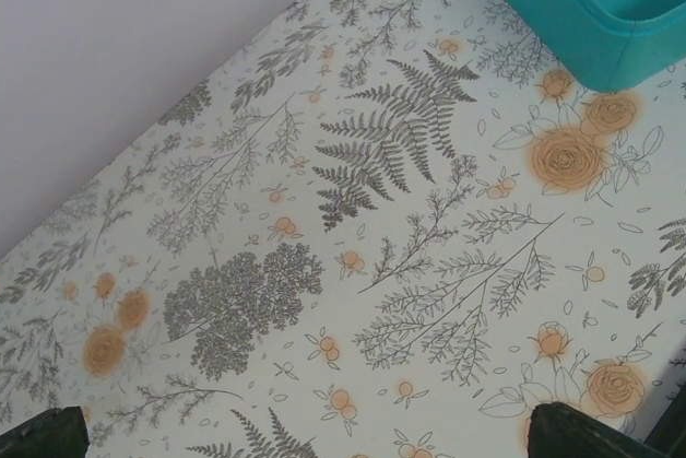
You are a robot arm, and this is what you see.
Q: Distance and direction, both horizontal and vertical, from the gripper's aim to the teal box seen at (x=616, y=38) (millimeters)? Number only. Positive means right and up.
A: [+177, +74]
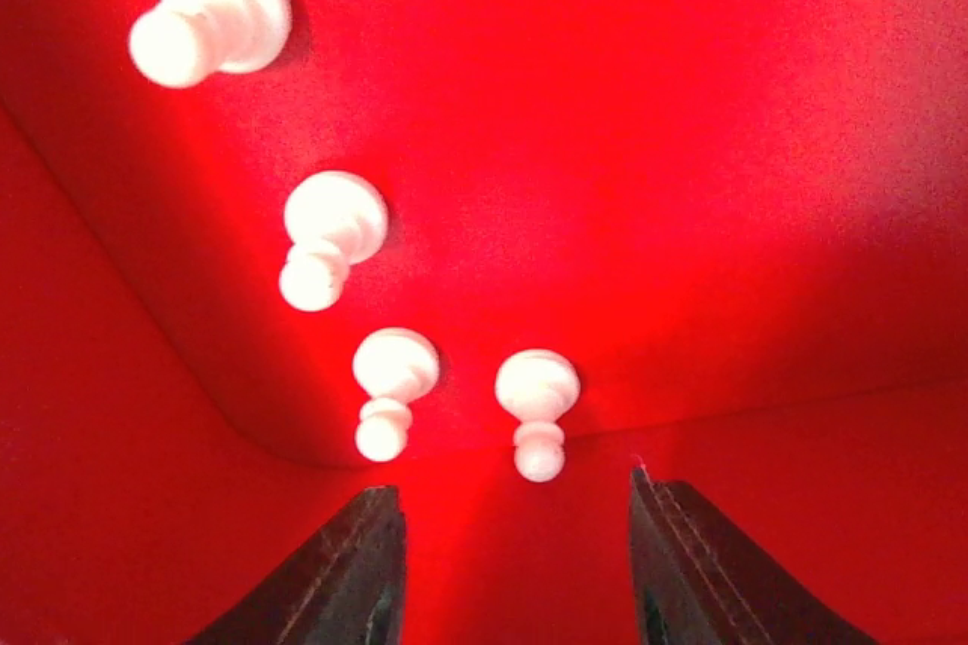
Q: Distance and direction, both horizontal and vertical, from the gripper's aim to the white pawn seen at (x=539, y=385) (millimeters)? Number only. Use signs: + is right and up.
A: [+1, +3]
